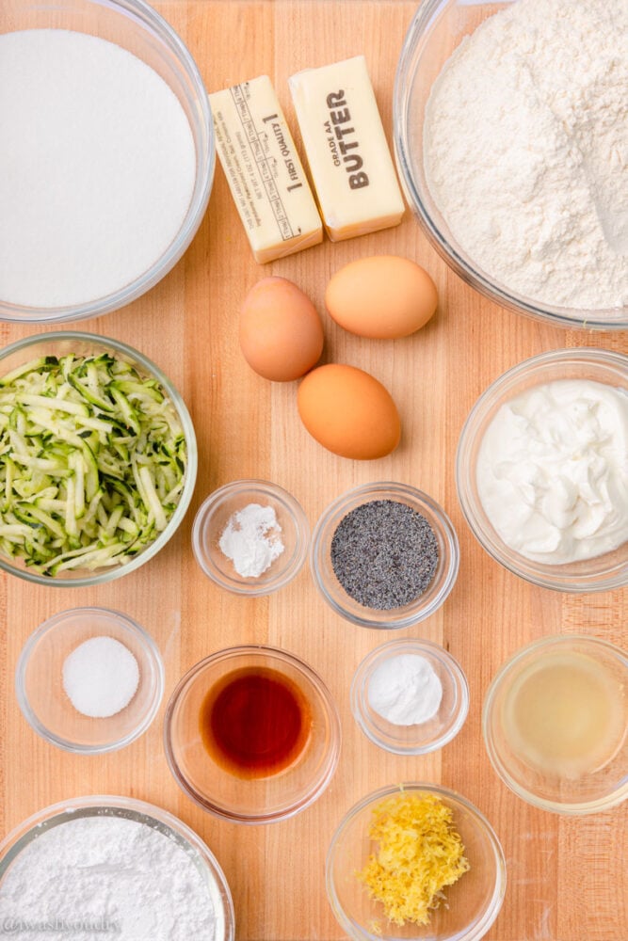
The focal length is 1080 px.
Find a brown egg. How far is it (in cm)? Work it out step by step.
Pixel: (381, 296)
Opposite edges: (325, 297), (437, 296)
Apparent size = √((437 − 325)² + (297 − 296)²) = 112 px
Real size ≈ 5.4 cm
Distance from the camera = focal length × real size ÷ apparent size = 1080 × 5.4 ÷ 112 = 52.1 cm
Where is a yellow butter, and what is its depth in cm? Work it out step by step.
Pixel: (264, 169)
Opposite edges: (235, 85), (290, 252)
Apparent size = √((290 − 235)² + (252 − 85)²) = 176 px
Real size ≈ 8.7 cm
Distance from the camera = focal length × real size ÷ apparent size = 1080 × 8.7 ÷ 176 = 53.4 cm
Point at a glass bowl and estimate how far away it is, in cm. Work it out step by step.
Pixel: (254, 757)
Opposite edges: (211, 655), (292, 815)
Apparent size = √((292 − 211)² + (815 − 655)²) = 179 px
Real size ≈ 9.3 cm
Distance from the camera = focal length × real size ÷ apparent size = 1080 × 9.3 ÷ 179 = 56.1 cm
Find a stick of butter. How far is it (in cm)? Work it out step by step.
Pixel: (346, 150)
Opposite edges: (326, 67), (367, 232)
Apparent size = √((367 − 326)² + (232 − 67)²) = 170 px
Real size ≈ 8.3 cm
Distance from the camera = focal length × real size ÷ apparent size = 1080 × 8.3 ÷ 170 = 52.7 cm
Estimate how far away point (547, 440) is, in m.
0.527
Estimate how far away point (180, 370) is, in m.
0.556
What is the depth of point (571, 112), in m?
0.487
